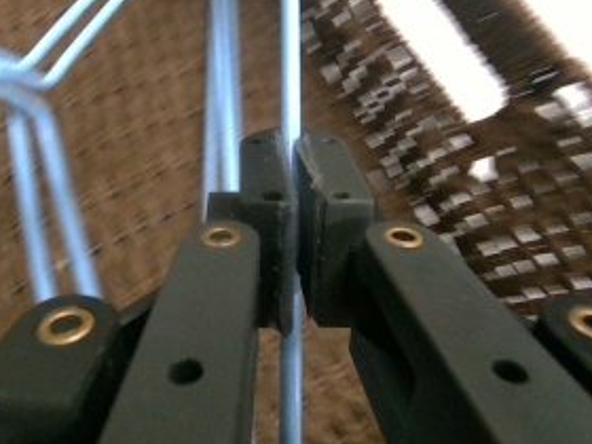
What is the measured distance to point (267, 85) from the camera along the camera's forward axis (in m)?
0.26

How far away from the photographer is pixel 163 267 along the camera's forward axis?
7.95 inches

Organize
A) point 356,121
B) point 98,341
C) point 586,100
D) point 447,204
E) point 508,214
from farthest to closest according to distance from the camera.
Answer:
1. point 356,121
2. point 447,204
3. point 508,214
4. point 586,100
5. point 98,341

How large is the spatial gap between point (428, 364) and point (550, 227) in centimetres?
16.8

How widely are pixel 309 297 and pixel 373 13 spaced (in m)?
0.18

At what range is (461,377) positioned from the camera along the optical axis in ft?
0.18

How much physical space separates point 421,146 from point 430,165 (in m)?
0.01

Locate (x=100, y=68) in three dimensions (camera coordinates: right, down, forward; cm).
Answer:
(-10.0, -7.9, 22.5)

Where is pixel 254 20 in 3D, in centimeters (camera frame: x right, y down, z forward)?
(-2.5, -12.2, 27.1)

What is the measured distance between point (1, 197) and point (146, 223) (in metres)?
0.06

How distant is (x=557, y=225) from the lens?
0.20 meters

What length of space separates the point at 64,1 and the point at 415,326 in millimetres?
255

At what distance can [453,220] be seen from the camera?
0.24 m

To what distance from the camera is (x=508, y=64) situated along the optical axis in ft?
0.62

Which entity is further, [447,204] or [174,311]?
[447,204]

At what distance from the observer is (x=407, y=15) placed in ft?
0.72

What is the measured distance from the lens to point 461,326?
0.06m

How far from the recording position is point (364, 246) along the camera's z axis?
3.22 inches

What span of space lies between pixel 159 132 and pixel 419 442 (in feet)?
0.64

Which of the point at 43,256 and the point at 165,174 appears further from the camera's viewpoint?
the point at 165,174

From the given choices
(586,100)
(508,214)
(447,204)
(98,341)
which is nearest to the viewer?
(98,341)

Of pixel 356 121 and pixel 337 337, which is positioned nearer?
pixel 337 337

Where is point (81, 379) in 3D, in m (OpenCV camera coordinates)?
(-0.026, 0.019, 0.053)
